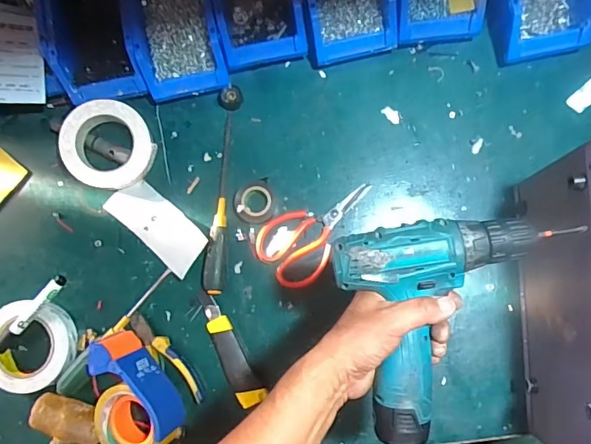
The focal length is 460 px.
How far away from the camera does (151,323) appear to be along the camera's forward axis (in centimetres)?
64.7

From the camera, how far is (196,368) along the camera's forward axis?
0.637 m

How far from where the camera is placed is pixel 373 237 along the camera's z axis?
419 mm

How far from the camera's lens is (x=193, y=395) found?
2.008 ft

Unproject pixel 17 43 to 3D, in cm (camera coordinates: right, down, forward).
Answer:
(-39.4, -25.3, 66.8)

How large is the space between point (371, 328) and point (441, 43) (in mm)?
459

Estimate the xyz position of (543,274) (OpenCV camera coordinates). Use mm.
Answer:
(286, 61, 529)

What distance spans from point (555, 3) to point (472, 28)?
12.1 centimetres

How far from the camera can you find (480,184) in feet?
2.129

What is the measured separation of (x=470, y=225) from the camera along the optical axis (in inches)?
16.31

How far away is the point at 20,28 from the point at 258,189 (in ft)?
1.334

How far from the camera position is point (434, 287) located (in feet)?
1.357

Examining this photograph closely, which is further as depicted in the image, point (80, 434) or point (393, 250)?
point (80, 434)

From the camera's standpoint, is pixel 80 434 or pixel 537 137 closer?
pixel 80 434

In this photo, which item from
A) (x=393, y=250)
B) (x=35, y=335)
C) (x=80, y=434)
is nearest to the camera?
(x=393, y=250)

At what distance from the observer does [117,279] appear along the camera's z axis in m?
0.662

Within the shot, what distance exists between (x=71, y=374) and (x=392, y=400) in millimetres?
439

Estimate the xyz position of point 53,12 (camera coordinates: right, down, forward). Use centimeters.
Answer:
(-32.9, -28.5, 64.2)

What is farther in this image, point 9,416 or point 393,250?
point 9,416

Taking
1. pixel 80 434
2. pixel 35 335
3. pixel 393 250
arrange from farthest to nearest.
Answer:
1. pixel 35 335
2. pixel 80 434
3. pixel 393 250

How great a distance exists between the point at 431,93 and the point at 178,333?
49.4 cm

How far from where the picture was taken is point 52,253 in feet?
2.222

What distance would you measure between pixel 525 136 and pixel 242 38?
0.427 meters
